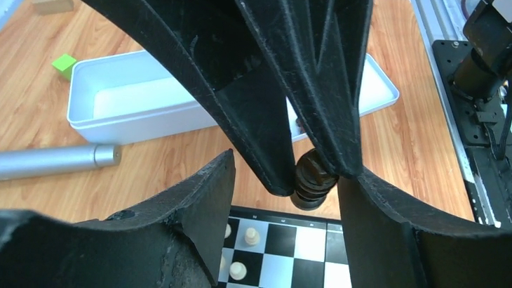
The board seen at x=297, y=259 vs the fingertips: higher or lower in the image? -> Lower
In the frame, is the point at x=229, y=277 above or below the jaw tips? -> Below
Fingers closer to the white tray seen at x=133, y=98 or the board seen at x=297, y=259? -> The board
